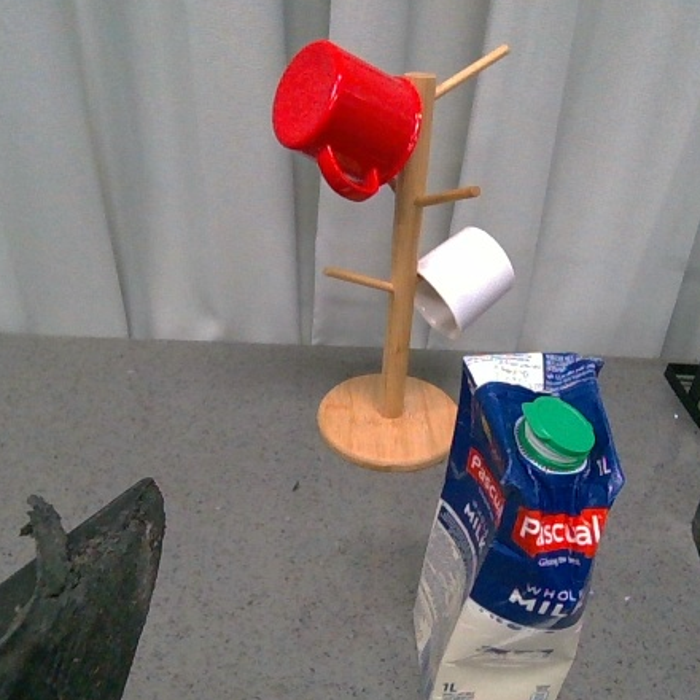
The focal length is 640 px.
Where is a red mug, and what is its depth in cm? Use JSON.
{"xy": [344, 113], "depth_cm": 37.0}
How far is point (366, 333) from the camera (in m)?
0.693
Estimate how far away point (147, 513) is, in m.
0.092
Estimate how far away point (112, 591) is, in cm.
8.1
